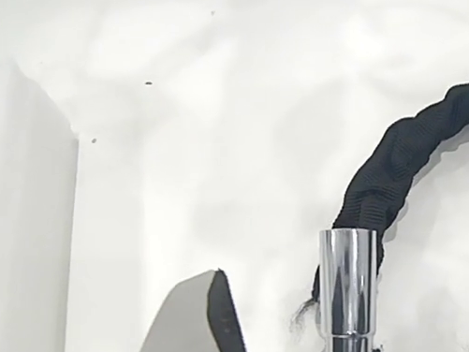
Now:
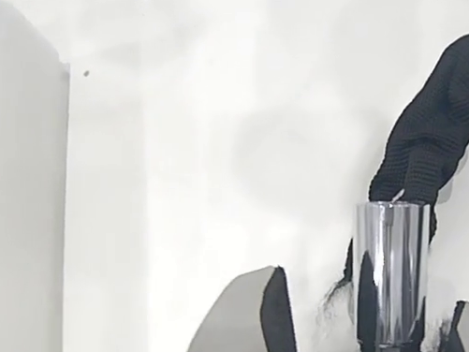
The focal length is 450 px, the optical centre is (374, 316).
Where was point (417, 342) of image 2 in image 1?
[370, 337]
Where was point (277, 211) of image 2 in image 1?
[255, 249]
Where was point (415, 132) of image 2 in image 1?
[366, 186]
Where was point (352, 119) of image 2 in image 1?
[316, 179]
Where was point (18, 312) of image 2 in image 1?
[30, 329]
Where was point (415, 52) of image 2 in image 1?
[365, 131]
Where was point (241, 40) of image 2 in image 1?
[227, 120]
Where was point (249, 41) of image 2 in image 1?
[233, 120]
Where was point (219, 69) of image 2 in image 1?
[208, 141]
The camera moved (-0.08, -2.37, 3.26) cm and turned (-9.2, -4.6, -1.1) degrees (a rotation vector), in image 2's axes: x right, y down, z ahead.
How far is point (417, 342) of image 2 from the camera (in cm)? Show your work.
In image 1: (370, 337)
Lens distortion: small
Corrected for the turn = (370, 337) rotated by (9.2, 4.6, 1.1) degrees = (407, 265)
Parallax in y = 265 − 342 = -77 px
Pixels from centre = 265 − 316 = -51 px
Depth = (focal length × move down − pixels from centre × move ahead) / parallax = (450 × (-2.37) − (-51) × 3.26) / (-77) = (-1066.5 − (-166.26)) / (-77) = -900.24 / (-77) = 11.7 cm
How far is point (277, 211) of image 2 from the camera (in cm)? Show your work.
In image 1: (255, 249)
Lens distortion: small
Corrected for the turn = (255, 249) rotated by (9.2, 4.6, 1.1) degrees = (291, 173)
Parallax in y = 173 − 211 = -38 px
Pixels from centre = 173 − 316 = -143 px
Depth = (focal length × move down − pixels from centre × move ahead) / parallax = (450 × (-2.37) − (-143) × 3.26) / (-38) = (-1066.5 − (-466.18)) / (-38) = -600.32 / (-38) = 15.8 cm
